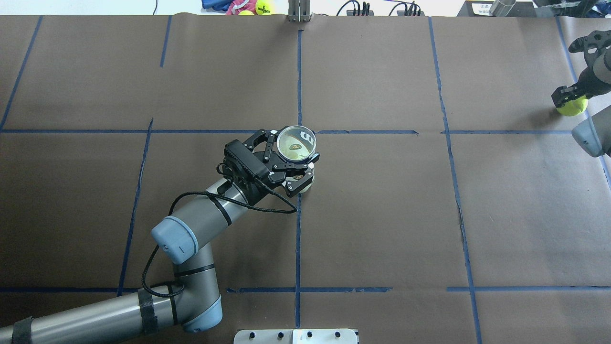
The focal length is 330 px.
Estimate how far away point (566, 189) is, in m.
0.85
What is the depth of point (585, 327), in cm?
73.3
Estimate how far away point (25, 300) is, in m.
0.74
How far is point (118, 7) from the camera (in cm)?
118.2
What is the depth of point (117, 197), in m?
0.83
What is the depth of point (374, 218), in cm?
81.9
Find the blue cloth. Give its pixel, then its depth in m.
(224, 5), 1.167 m
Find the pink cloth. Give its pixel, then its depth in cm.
(251, 6), 114.8 cm
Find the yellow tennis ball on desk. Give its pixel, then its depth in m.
(263, 7), 1.123 m
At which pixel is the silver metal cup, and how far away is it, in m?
(500, 8), 1.075 m
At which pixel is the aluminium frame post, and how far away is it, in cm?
(299, 11), 99.4 cm
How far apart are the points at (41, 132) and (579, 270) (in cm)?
139.2
